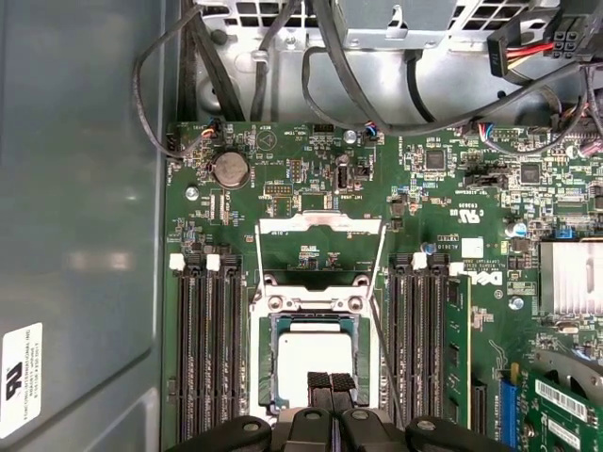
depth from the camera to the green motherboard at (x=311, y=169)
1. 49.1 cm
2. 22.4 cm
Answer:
2
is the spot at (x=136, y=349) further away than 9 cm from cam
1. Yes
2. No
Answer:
1
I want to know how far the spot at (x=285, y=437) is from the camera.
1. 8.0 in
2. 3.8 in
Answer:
2
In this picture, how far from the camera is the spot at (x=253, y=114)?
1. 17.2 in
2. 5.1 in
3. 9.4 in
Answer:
3
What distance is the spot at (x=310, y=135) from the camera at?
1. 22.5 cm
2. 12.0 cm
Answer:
1
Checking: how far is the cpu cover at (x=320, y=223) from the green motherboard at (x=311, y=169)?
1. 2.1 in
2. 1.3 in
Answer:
2
